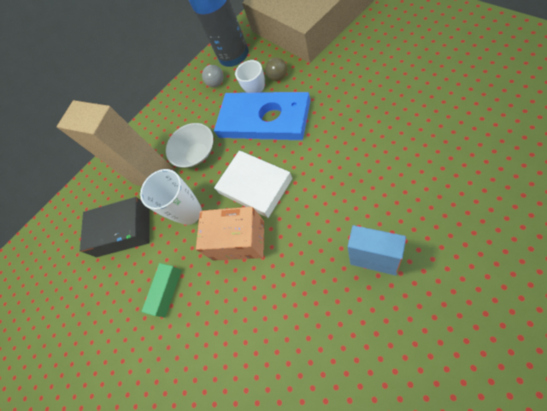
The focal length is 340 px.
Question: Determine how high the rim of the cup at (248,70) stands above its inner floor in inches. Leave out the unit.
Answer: 1.5

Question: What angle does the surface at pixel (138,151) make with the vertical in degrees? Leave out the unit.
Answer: 0

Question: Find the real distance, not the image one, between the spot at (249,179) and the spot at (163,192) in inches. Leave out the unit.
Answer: 5.3

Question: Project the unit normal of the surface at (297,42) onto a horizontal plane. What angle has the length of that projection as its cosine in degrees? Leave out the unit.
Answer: 0

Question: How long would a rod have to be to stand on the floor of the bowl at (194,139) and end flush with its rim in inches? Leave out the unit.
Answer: 1.1

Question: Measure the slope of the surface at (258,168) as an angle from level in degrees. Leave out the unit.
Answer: 0

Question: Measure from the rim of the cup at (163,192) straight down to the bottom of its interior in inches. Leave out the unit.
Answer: 3.5

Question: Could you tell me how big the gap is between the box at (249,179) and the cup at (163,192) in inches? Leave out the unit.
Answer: 1.3

